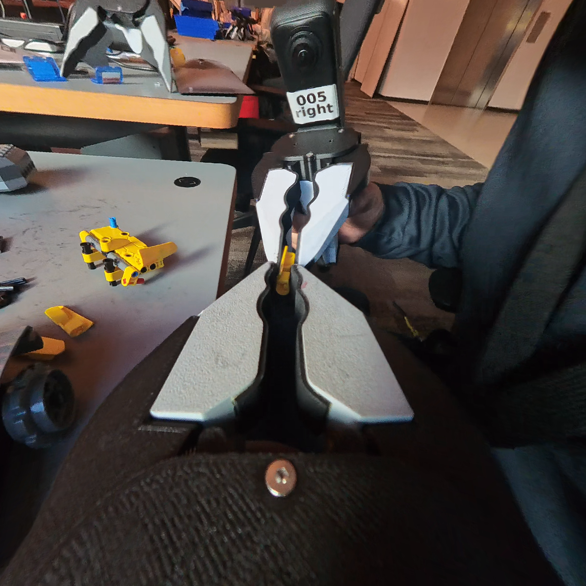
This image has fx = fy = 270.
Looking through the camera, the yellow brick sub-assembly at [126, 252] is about 21.5 centimetres away.
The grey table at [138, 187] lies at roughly 33.9 centimetres from the camera.
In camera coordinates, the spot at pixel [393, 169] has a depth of 242.3 centimetres.
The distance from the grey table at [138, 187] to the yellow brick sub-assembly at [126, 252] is 17.3 centimetres.
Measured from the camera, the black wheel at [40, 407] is 11.7 centimetres away.
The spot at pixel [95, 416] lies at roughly 6.2 centimetres from the camera.
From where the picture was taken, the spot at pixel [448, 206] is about 30.5 centimetres away.
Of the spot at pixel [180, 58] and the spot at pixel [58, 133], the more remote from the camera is the spot at pixel [180, 58].
